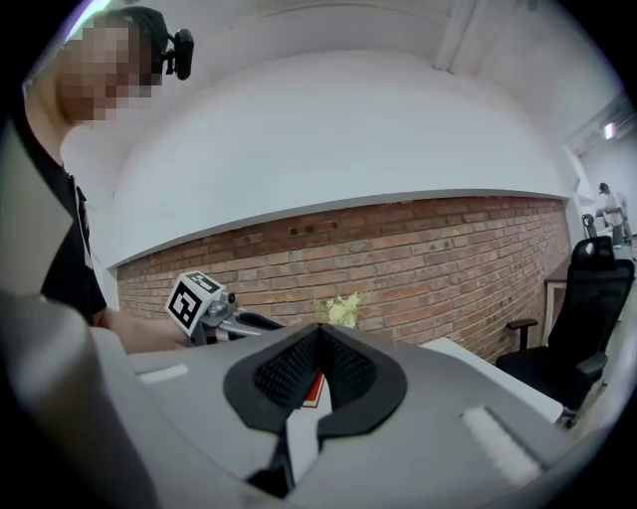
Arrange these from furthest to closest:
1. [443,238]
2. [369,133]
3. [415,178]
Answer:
[443,238] > [369,133] > [415,178]

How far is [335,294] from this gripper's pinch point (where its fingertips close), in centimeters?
54.8

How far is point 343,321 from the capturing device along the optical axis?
1.458 feet

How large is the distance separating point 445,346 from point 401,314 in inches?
10.17

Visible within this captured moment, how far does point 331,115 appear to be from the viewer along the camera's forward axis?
596mm

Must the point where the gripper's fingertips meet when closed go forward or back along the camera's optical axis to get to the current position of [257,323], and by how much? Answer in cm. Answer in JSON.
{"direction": "forward", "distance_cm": 13.5}

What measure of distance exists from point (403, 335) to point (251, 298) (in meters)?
0.732

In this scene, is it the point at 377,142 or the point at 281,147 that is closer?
the point at 377,142

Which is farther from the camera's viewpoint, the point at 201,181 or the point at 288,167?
the point at 201,181

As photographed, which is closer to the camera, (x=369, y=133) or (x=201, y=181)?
(x=369, y=133)

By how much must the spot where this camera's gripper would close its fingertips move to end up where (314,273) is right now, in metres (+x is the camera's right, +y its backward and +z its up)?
(-0.030, -0.546, -0.050)

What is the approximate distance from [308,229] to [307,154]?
1.083 feet

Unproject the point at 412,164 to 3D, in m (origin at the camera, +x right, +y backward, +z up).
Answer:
(0.381, -0.529, 0.365)

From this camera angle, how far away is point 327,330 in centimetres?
9.6

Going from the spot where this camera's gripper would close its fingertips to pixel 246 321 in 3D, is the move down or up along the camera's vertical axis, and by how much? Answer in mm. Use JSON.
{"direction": "down", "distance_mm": 72}

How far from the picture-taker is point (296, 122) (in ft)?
2.005

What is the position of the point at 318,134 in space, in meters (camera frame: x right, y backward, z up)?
(-0.016, -0.587, 0.531)

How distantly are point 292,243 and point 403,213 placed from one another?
0.539 m

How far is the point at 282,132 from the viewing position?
61.1cm

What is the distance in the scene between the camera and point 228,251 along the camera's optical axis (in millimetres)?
708

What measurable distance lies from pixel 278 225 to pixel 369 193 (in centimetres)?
43.3

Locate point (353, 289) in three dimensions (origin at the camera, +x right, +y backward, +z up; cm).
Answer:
(13.6, -62.9, -17.0)

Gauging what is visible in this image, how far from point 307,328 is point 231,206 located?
0.673 meters

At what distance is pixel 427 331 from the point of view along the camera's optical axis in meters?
0.569

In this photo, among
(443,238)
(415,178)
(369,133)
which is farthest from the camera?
(443,238)

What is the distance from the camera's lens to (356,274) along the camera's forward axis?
0.635 metres

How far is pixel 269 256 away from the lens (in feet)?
2.237
